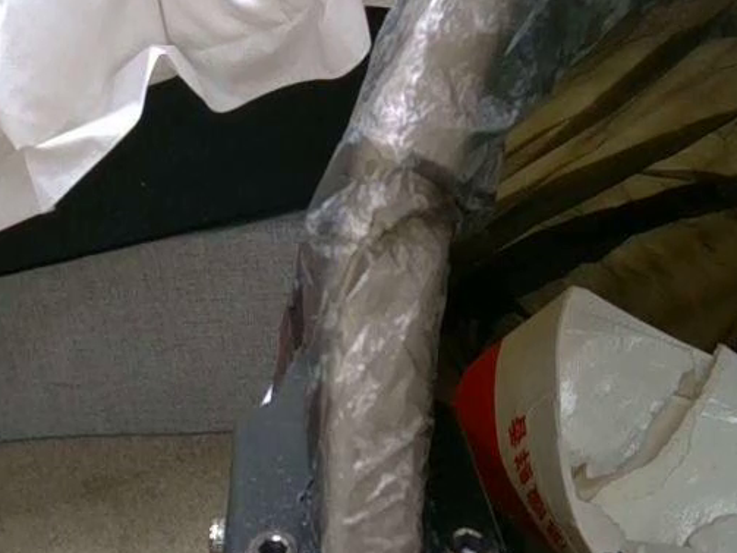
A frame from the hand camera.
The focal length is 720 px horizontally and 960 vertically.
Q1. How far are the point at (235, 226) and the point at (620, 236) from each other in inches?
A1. 17.1

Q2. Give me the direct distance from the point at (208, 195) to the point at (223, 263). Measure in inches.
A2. 2.1

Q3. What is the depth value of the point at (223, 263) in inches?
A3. 25.0

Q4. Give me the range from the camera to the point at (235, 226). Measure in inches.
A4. 24.6

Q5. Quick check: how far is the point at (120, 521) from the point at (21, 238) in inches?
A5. 8.1

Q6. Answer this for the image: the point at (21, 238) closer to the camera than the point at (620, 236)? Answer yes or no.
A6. No.

